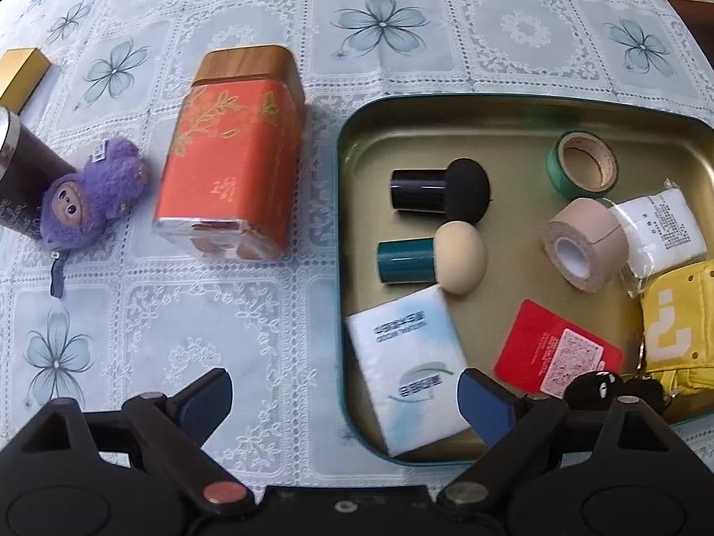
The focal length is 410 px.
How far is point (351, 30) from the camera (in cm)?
28.9
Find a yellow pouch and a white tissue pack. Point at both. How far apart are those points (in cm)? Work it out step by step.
Yellow pouch: pixel (689, 293), depth ≈ 16.6 cm
White tissue pack: pixel (410, 356), depth ≈ 19.6 cm
Gap across the image ≈ 15.7 cm
Depth gap = 19.6 - 16.6 = 3.0 cm
Straight-line distance = √(gap across the image² + depth gap²) = √(15.7² + 3.0²) = 16.0 cm
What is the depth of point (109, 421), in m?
0.085
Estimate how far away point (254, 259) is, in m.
0.237
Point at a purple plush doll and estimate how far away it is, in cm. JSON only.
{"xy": [82, 201], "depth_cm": 24.0}
